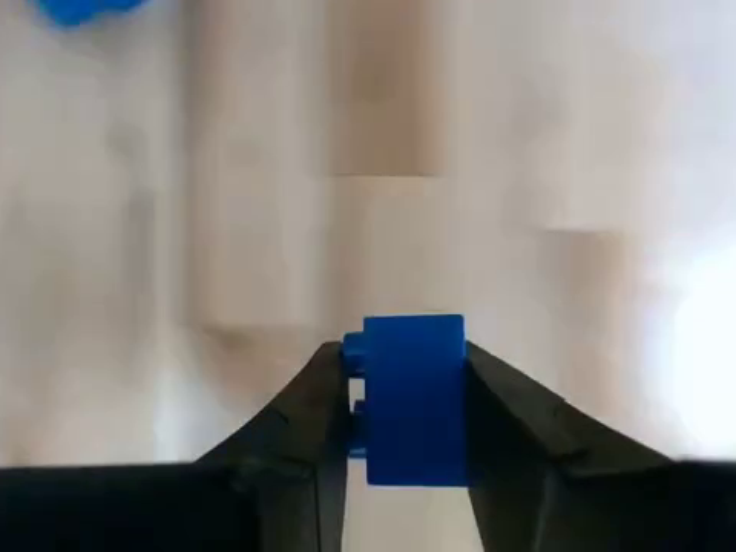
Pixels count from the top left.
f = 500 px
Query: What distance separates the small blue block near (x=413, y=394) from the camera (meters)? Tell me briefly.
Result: Looks like 0.090 meters.
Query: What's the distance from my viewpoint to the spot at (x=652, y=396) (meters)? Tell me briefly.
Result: About 0.203 meters.
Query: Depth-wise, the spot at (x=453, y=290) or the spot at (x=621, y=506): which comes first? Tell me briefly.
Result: Going with the spot at (x=621, y=506).
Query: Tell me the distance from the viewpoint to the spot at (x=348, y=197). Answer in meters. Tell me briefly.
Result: It's roughly 0.171 meters from the lens.
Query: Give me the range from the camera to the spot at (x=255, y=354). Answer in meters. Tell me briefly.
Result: 0.165 meters from the camera.
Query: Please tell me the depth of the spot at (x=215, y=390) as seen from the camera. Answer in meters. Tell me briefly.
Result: Somewhere near 0.163 meters.
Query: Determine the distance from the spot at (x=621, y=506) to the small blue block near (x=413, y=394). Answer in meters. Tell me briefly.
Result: About 0.046 meters, straight-line.
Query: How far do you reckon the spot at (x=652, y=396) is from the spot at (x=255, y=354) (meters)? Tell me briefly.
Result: Looks like 0.159 meters.
